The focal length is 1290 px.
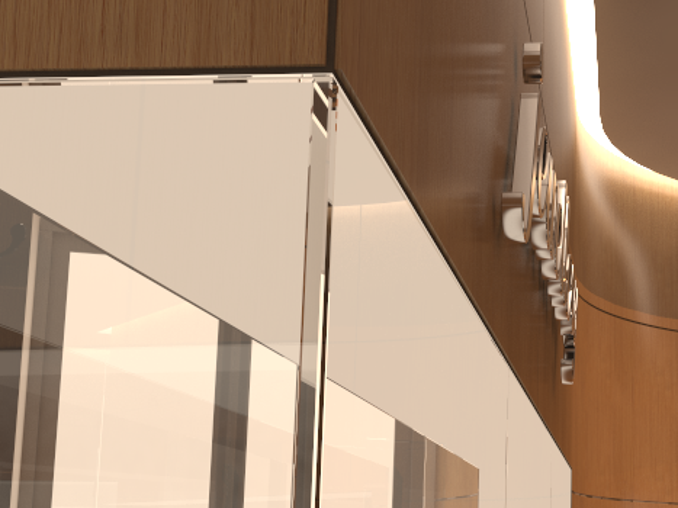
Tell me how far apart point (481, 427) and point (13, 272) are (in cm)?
103

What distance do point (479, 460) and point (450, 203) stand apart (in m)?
0.49

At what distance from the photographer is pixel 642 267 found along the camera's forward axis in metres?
5.99

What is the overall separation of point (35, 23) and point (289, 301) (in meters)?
0.28

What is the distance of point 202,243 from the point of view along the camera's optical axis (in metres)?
0.92

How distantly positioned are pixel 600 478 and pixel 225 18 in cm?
483

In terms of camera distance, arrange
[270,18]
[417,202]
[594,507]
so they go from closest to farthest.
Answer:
[270,18] → [417,202] → [594,507]

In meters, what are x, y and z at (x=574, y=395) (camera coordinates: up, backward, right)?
(-0.57, -5.12, 0.95)

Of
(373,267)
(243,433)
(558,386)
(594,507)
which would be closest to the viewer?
(243,433)

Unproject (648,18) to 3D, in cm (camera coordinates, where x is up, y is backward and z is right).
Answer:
(80, -432, 104)

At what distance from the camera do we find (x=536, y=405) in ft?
9.60

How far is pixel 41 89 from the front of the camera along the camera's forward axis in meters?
0.97

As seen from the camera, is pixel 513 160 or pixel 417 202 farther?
pixel 513 160

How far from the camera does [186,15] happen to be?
95 centimetres

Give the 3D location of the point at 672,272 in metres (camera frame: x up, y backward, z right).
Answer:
(-0.08, -6.12, 1.61)

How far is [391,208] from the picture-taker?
115 cm

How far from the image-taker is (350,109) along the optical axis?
3.23 ft

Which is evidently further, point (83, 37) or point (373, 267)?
point (373, 267)

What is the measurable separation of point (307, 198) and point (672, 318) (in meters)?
5.42

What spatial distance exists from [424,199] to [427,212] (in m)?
0.02

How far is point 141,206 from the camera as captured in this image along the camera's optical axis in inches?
36.7

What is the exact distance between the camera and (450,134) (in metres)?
1.50

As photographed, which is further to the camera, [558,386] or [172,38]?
[558,386]
